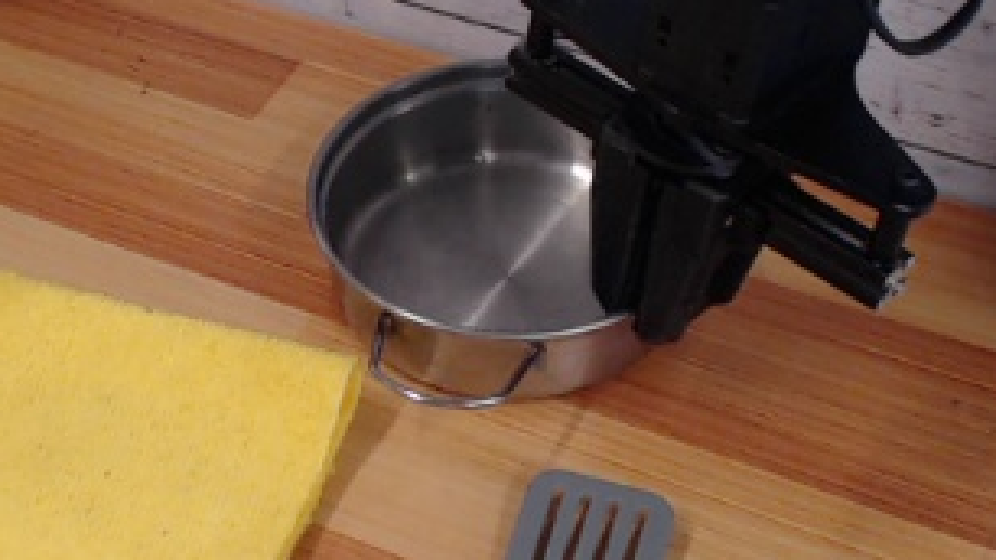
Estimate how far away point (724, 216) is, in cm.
41.2
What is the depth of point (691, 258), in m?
0.43
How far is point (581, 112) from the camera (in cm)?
44.3
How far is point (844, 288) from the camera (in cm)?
41.0
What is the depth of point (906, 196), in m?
0.39
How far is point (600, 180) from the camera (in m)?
0.43
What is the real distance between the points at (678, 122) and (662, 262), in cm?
5.7
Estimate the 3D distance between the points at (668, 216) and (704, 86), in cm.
5.1
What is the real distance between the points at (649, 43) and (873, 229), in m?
0.06
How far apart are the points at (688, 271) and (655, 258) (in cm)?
2.7
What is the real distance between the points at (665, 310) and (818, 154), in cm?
5.8
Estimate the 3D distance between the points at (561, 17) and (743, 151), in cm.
4.9
